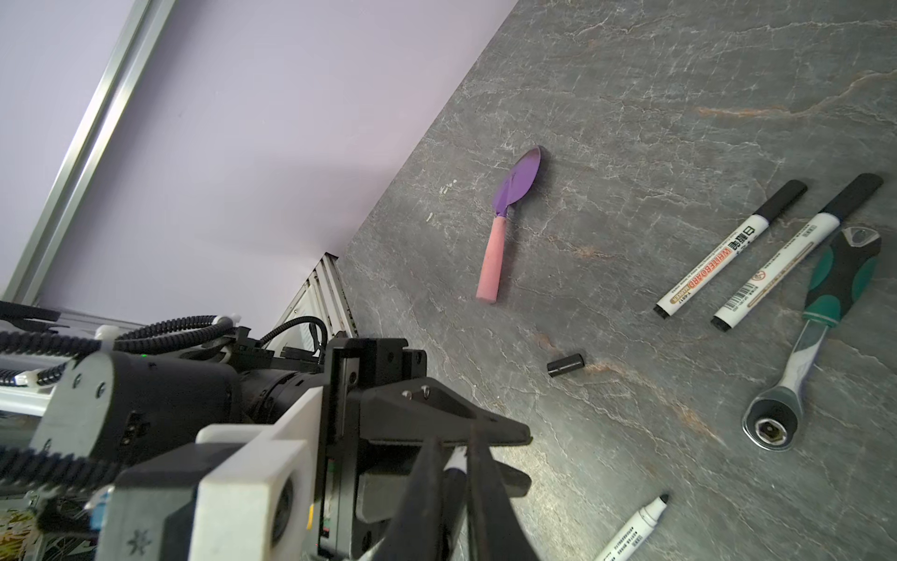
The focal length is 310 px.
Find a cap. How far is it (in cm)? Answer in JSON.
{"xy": [565, 365], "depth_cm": 30.6}
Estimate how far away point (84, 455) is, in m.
0.127
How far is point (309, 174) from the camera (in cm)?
58.6
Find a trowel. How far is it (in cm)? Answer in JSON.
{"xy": [494, 251], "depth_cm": 38.6}
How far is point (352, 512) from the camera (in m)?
0.147
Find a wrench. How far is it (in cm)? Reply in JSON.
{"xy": [820, 316], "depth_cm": 21.1}
